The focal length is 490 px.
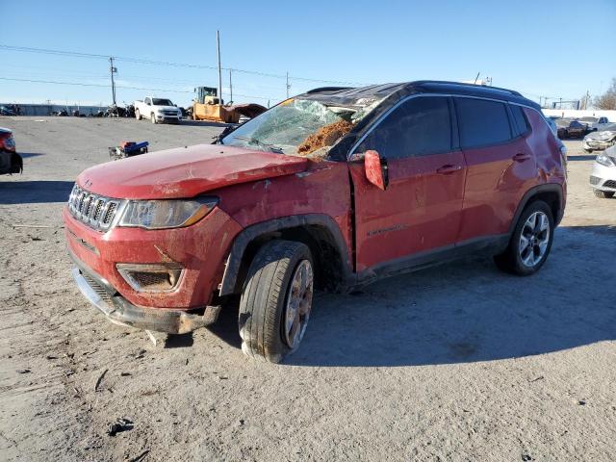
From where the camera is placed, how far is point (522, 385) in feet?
9.64

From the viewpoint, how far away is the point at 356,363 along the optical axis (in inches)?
122

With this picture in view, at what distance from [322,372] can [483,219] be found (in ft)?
7.44

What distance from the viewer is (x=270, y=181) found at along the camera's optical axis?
297 centimetres

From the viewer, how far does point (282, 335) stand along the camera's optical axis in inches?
117

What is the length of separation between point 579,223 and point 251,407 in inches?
268

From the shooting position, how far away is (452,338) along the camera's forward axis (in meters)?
3.53

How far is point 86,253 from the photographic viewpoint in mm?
2986

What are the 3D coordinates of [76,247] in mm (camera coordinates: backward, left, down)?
(-3152, 1502, 109)

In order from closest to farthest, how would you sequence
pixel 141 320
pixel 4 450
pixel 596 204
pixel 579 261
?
pixel 4 450, pixel 141 320, pixel 579 261, pixel 596 204

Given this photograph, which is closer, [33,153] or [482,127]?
[482,127]

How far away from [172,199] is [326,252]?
47.0 inches

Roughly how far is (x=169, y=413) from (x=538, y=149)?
13.9 feet

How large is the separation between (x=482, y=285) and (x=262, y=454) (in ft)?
10.2

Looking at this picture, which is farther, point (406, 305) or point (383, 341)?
point (406, 305)

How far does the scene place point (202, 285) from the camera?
9.06ft

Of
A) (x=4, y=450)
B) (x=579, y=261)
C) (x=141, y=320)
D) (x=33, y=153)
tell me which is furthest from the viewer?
(x=33, y=153)

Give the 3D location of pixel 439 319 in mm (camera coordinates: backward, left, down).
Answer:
(-3842, -1039, 696)

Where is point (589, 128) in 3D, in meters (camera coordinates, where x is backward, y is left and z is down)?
(-38.44, -22.28, -8.11)

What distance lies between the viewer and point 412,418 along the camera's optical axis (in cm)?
258

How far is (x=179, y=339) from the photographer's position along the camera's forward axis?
11.0ft

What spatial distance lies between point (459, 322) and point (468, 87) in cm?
216

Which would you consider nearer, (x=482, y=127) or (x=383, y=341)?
(x=383, y=341)
